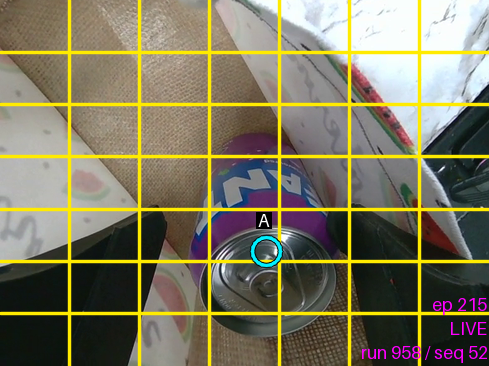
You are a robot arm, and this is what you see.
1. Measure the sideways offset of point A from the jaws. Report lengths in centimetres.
I'd say 0.6 cm right.
